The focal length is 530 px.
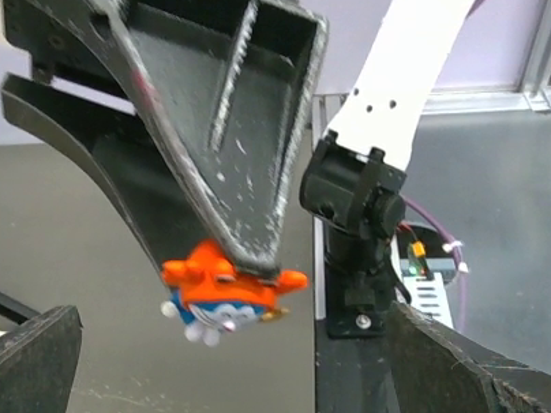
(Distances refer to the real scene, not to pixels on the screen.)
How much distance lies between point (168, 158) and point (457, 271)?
47.6cm

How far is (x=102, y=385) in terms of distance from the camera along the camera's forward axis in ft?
1.607

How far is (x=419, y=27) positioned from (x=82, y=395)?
1.447ft

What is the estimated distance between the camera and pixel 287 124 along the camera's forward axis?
0.162m

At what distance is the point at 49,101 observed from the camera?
19.8cm

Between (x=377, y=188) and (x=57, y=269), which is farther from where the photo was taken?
(x=57, y=269)

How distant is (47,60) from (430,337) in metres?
0.164

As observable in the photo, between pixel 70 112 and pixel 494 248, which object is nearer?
pixel 70 112

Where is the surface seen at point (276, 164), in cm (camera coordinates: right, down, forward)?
(0.0, -1.2, 15.4)

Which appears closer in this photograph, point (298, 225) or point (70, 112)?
point (70, 112)

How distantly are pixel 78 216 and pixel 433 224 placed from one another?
0.430m

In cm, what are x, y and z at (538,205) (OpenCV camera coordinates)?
(29.4, 0.0, 62.6)

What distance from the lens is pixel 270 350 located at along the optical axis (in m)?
0.510

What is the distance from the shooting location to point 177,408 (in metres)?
0.470

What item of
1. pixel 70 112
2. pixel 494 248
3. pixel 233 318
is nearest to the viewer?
pixel 233 318

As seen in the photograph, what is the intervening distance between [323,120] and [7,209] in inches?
17.75

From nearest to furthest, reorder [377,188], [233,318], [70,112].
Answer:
[233,318] → [70,112] → [377,188]

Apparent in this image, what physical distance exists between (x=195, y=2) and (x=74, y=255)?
0.517m

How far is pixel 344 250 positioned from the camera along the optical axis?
0.527 meters

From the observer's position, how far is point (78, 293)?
0.572m

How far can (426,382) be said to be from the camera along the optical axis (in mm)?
119

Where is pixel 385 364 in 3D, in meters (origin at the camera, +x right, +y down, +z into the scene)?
(0.100, 0.145, 0.487)

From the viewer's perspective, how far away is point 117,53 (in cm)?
14.6
